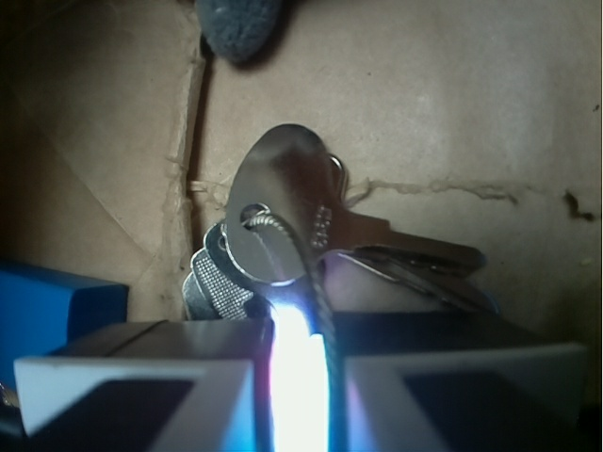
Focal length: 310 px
**Taking 0.1 m as the threshold, is pixel <352, 152> beyond it from the camera?
Options: No | Yes**
No

**How far would I have to move to get from pixel <237, 168> to pixel <352, 152> in a straight line?
Options: 0.044 m | 0.015 m | 0.026 m**
0.026 m

**Distance, pixel <210, 145> to pixel <369, 53>?
Options: 0.041 m | 0.058 m**
0.041 m

**What's the depth to pixel <110, 16>?
Options: 0.023 m | 0.077 m | 0.043 m**
0.077 m

**need distance pixel <110, 16> to pixel <152, 92>
Options: 0.013 m | 0.027 m**
0.027 m

